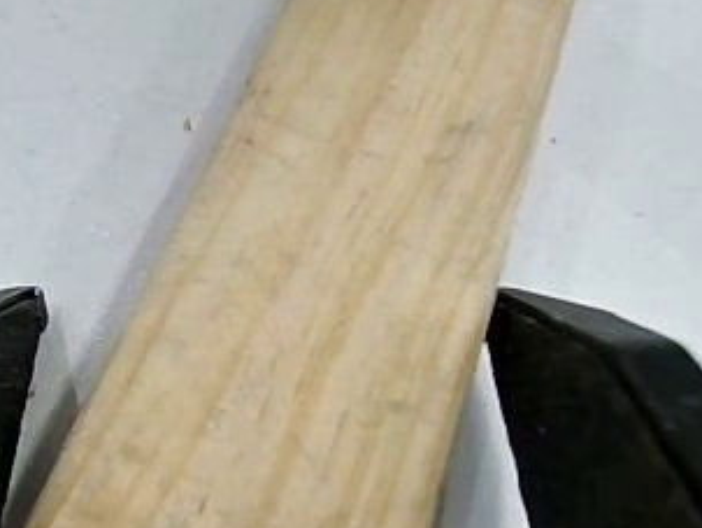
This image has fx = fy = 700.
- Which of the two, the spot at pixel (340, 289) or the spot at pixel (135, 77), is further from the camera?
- The spot at pixel (135, 77)
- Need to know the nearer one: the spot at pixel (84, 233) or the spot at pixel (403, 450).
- The spot at pixel (403, 450)
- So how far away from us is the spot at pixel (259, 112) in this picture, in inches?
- 3.6 inches
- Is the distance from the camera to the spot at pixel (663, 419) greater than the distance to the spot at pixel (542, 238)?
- No
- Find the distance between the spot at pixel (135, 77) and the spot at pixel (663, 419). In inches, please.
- 3.8 inches
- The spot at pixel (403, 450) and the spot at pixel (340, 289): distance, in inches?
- 0.8 inches
